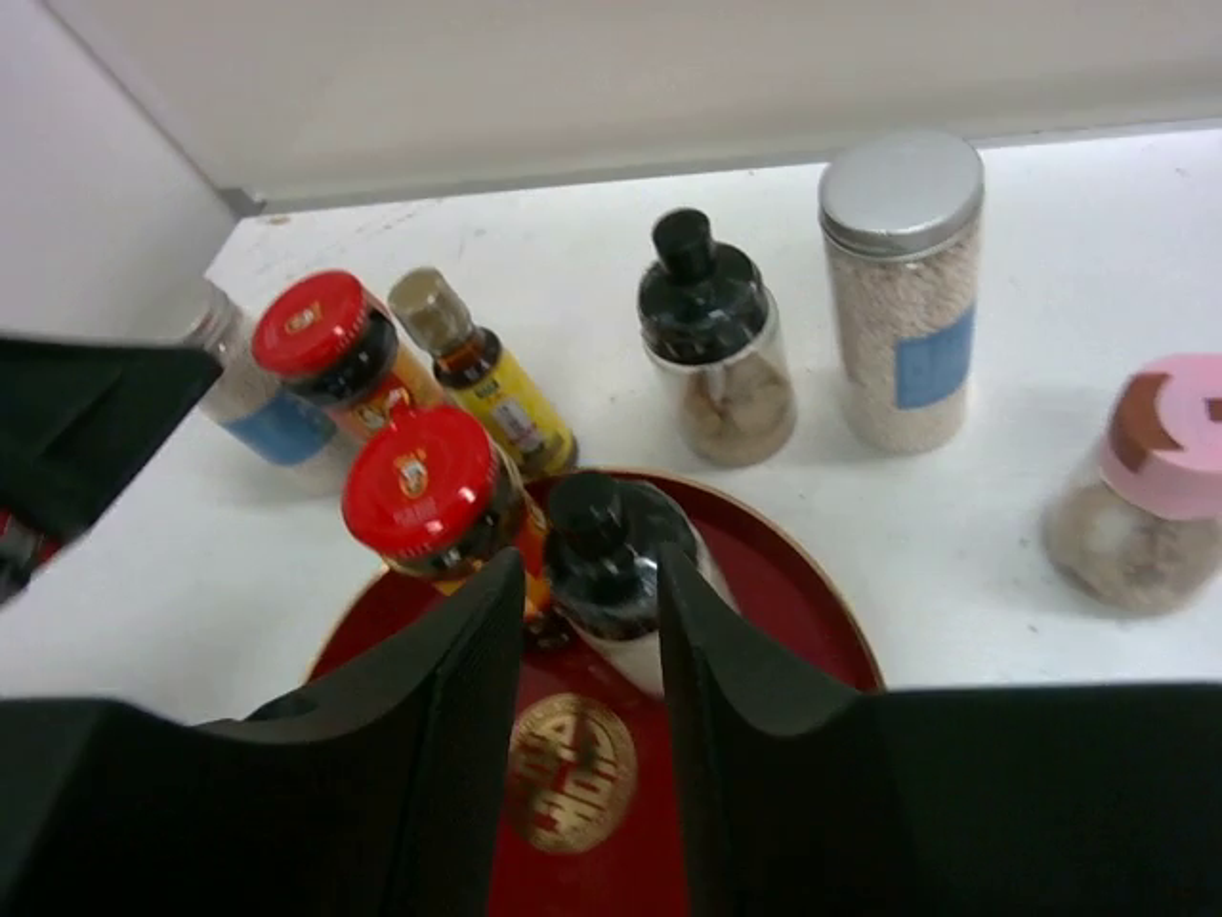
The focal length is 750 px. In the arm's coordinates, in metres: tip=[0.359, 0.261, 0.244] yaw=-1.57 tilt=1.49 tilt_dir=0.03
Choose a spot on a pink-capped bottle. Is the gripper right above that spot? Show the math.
Pink-capped bottle: pixel (1150, 484)
Spot straight below the gripper: (776, 789)
Error right in the image ≈ 0.148 m
Error up in the image ≈ 0.064 m
Image right, in the arm's axes = (cos(yaw), sin(yaw)) = (cos(-1.57), sin(-1.57)) = (0.001, -1.000)
Image up, in the arm's axes = (-sin(yaw), cos(yaw)) = (1.000, 0.001)
Move = error right · image right + error up · image up = 0.148 · (0.001, -1.000) + 0.064 · (1.000, 0.001) = (0.064, -0.148) m
Target = tip + move = (0.359, 0.261) + (0.064, -0.148) = (0.423, 0.113) m
Length of the move = √(0.064² + (-0.148)²) = 0.161 m
Lined up (within 0.02 m)? 0.161 ≥ 0.02, so no
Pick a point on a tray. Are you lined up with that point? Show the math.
Tray: pixel (774, 577)
Spot straight below the gripper: (776, 789)
Error right in the image ≈ 0.012 m
Error up in the image ≈ 0.095 m
Image right, in the arm's axes = (cos(yaw), sin(yaw)) = (cos(-1.57), sin(-1.57)) = (0.001, -1.000)
Image up, in the arm's axes = (-sin(yaw), cos(yaw)) = (1.000, 0.001)
Move = error right · image right + error up · image up = 0.012 · (0.001, -1.000) + 0.095 · (1.000, 0.001) = (0.095, -0.012) m
Target = tip + move = (0.359, 0.261) + (0.095, -0.012) = (0.454, 0.249) m
Length of the move = √(0.095² + (-0.012)²) = 0.096 m
Lined up (within 0.02 m)? 0.096 ≥ 0.02, so no
